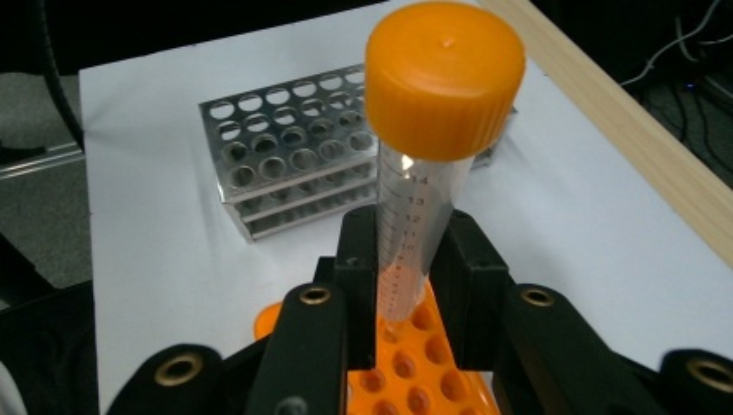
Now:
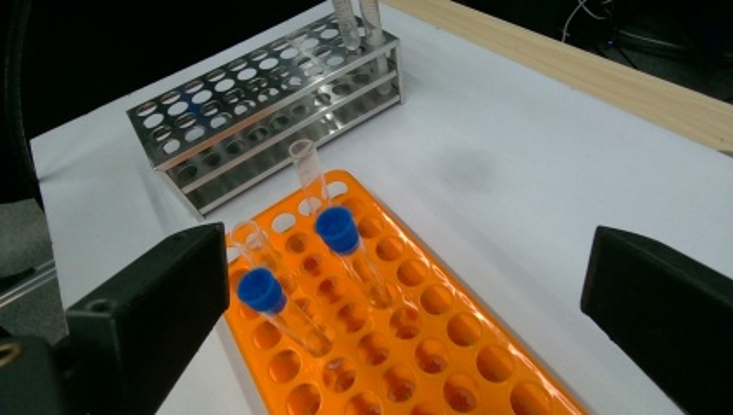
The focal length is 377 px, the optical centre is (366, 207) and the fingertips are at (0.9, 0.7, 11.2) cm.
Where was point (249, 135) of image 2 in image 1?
[326, 173]
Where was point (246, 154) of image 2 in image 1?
[318, 195]
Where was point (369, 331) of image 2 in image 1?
out of view
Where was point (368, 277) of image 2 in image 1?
out of view
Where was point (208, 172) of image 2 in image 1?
[274, 206]
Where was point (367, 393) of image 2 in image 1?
out of view
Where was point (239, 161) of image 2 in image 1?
[308, 200]
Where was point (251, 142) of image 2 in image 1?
[327, 182]
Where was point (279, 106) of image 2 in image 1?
[368, 156]
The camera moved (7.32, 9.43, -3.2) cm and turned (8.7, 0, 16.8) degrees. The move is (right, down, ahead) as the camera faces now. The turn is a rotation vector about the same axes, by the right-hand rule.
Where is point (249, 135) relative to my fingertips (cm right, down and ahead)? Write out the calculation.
In image 1: (326, 173)
Lens distortion: small
Corrected for the turn = (326, 173) rotated by (-8.7, 0, -16.8) degrees = (326, 243)
Parallax in y = 243 - 135 = 108 px
Pixels from centre = 243 - 207 = 36 px
Depth = (focal length · move down - pixels from centre · move ahead) / parallax = (377 · 9.43 - 36 · (-3.2)) / 108 = (3555.11 - (-115.2)) / 108 = 3670.31 / 108 = 34.0 cm
Right of the camera = (x - centre x) · depth / focal length = (249 - 366) · 34.0 / 377 = -10.6 cm
Down from the camera = (y - centre y) · depth / focal length = (135 - 207) · 34.0 / 377 = -6.5 cm
From the fingertips = (right, down, depth) - fingertips = (-10.6, -6.5, 34.0) - (0.9, 0.7, 11.2) = (-11.5, -7.2, 22.8) cm
Would closing now pinch that exact spot? no
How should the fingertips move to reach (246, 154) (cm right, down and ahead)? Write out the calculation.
In image 1: (318, 195)
Lens distortion: small
Corrected for the turn = (318, 195) rotated by (-8.7, 0, -16.8) degrees = (325, 266)
Parallax in y = 266 - 154 = 112 px
Pixels from centre = 266 - 207 = 59 px
Depth = (focal length · move down - pixels from centre · move ahead) / parallax = (377 · 9.43 - 59 · (-3.2)) / 112 = (3555.11 - (-188.8)) / 112 = 3743.91 / 112 = 33.4 cm
Right of the camera = (x - centre x) · depth / focal length = (246 - 366) · 33.4 / 377 = -10.6 cm
Down from the camera = (y - centre y) · depth / focal length = (154 - 207) · 33.4 / 377 = -4.7 cm
From the fingertips = (right, down, depth) - fingertips = (-10.6, -4.7, 33.4) - (0.9, 0.7, 11.2) = (-11.5, -5.4, 22.2) cm
Would closing now pinch that exact spot? no
